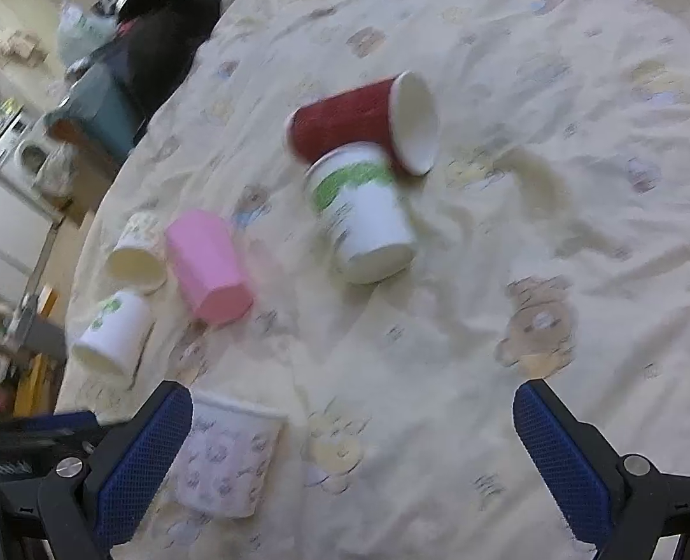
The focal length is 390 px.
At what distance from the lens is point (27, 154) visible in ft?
6.808

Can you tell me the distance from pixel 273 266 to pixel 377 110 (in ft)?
0.526

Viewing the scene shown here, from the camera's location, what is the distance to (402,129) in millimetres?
286

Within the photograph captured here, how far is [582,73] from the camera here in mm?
279

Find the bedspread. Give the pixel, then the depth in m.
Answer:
(559,232), 0.239 m

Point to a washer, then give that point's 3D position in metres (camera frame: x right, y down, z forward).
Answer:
[28,156], at (-2.346, -0.899, 2.082)

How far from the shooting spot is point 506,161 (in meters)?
0.287

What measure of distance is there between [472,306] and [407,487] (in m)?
0.122

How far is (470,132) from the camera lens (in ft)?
1.049

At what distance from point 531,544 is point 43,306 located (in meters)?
2.341

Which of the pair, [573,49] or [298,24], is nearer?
[573,49]

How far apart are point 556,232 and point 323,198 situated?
6.56 inches

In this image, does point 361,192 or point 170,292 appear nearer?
point 361,192

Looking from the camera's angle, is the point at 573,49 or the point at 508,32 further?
the point at 508,32

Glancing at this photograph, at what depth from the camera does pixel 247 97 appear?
53.3cm

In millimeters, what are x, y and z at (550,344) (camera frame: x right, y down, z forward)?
(120, 39, 206)

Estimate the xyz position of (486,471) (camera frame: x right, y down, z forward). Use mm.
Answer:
(77, 105, 185)

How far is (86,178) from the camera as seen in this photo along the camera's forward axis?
826 mm

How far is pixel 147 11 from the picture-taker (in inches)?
34.96
